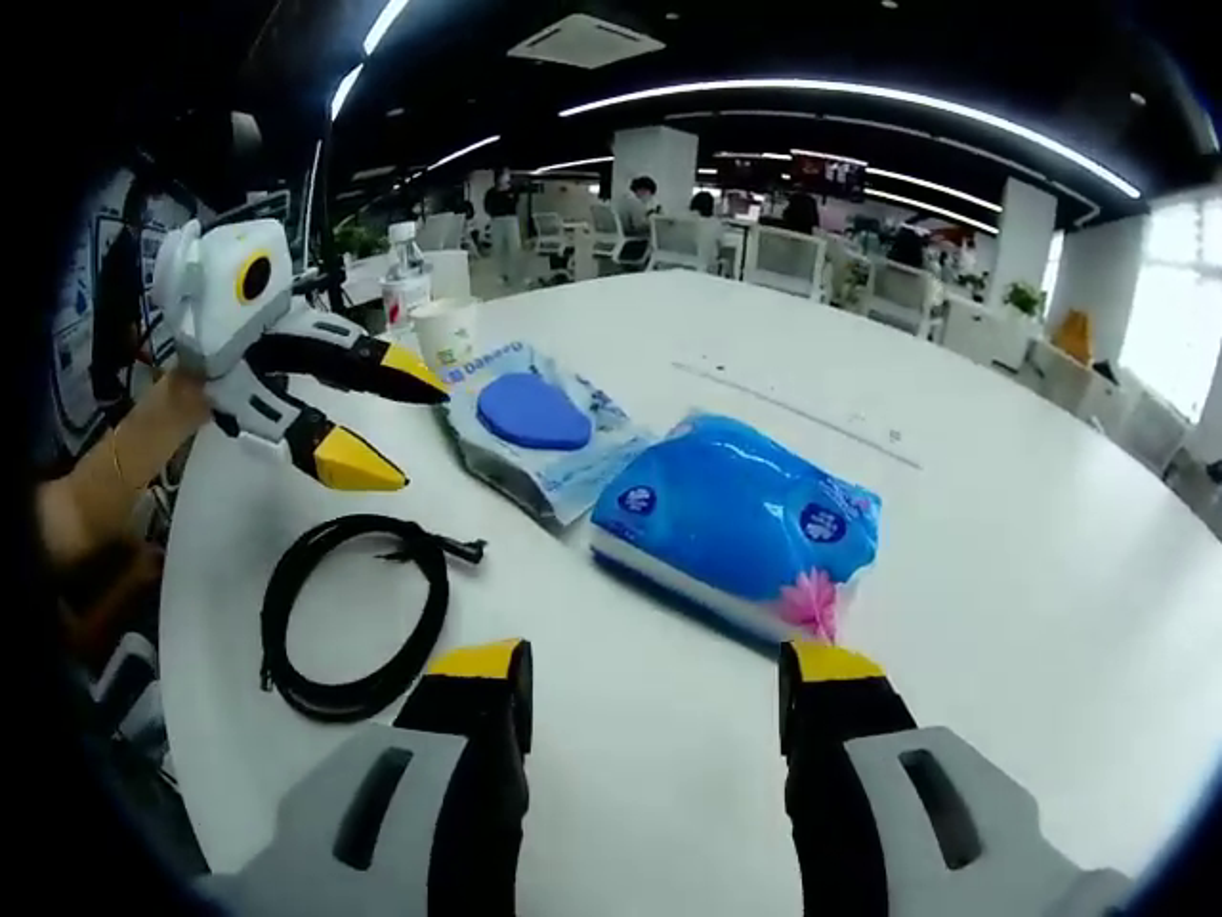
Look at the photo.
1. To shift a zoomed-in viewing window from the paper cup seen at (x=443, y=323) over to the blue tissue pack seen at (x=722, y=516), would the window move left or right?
right
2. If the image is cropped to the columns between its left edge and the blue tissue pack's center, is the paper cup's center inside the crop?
yes
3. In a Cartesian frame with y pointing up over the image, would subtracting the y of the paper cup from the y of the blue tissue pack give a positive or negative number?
negative
